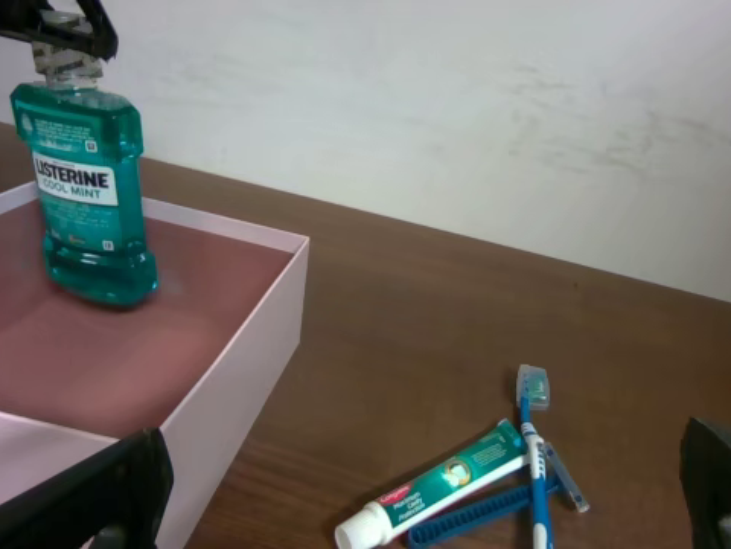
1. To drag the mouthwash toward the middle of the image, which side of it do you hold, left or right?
right
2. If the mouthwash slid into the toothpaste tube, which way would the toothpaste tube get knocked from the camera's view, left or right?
right
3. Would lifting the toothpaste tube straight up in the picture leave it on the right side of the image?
yes
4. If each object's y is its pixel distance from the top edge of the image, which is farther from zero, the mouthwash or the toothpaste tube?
the toothpaste tube
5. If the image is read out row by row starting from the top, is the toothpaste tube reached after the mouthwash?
yes
